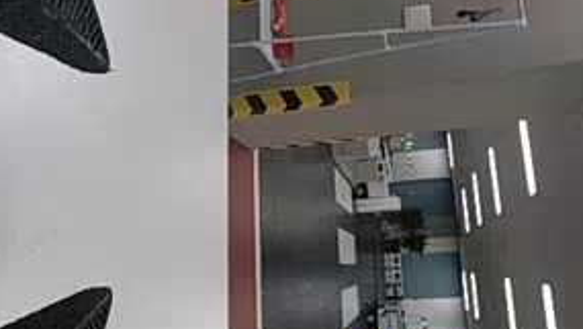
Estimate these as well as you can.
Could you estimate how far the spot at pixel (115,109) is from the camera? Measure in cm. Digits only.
36.0
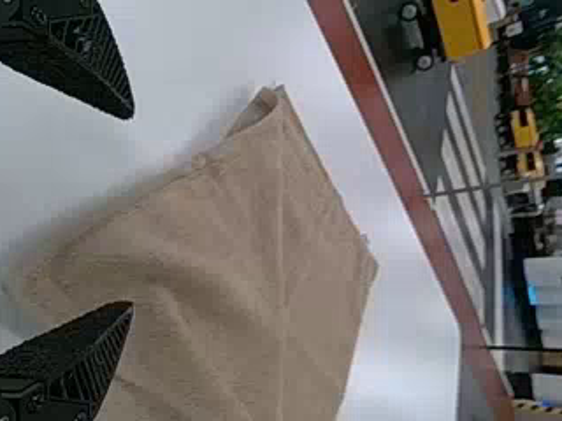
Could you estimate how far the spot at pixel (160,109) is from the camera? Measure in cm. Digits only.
30.9
